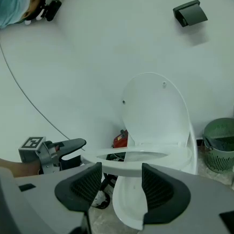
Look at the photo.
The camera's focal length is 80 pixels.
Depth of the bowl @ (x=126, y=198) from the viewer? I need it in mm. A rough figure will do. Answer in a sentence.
The bowl @ (x=126, y=198) sits about 326mm away.

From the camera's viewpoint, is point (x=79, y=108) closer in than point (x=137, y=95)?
No.

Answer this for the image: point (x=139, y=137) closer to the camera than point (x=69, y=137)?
Yes.

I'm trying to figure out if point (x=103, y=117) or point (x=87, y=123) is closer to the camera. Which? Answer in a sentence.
Point (x=87, y=123) is nearer.

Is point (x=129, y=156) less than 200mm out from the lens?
No.

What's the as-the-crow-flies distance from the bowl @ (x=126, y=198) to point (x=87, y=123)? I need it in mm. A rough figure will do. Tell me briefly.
Somewhere around 771mm.

